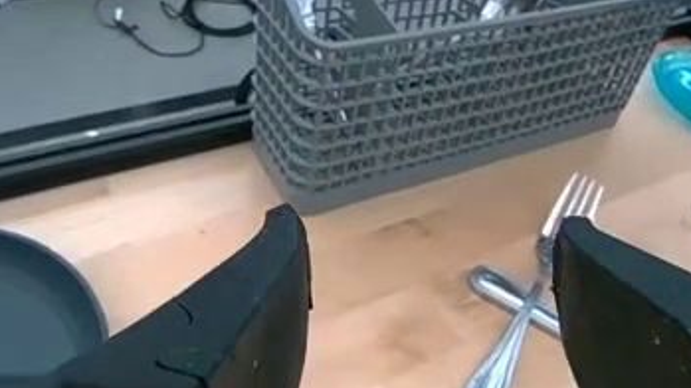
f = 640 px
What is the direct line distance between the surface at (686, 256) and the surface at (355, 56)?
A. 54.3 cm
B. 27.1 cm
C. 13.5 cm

B.

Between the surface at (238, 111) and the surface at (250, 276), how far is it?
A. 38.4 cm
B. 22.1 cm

A.

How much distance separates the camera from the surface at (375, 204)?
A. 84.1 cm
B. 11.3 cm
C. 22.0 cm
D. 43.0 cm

D.

